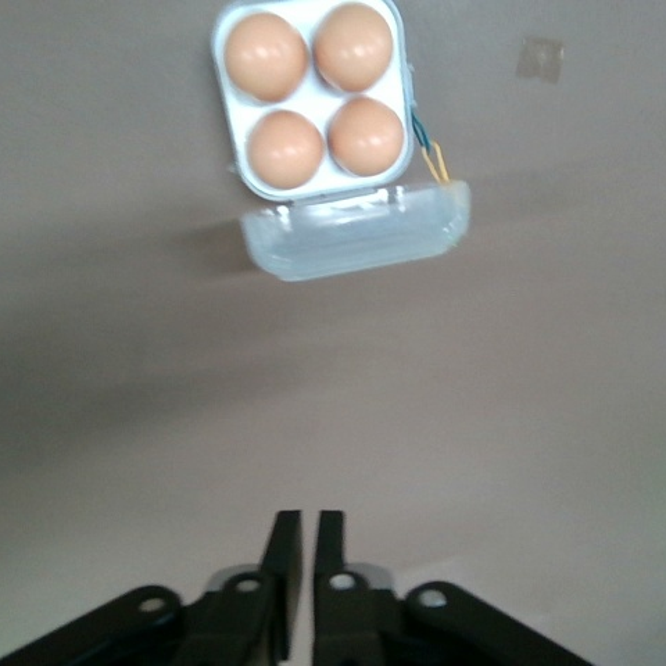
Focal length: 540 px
How about the orange-brown egg at pixel (364,131), does it exceed 9 cm across?

no

Camera distance of the orange-brown egg at pixel (364,131)? Reply in plain English.

Looks like 28.6 cm.

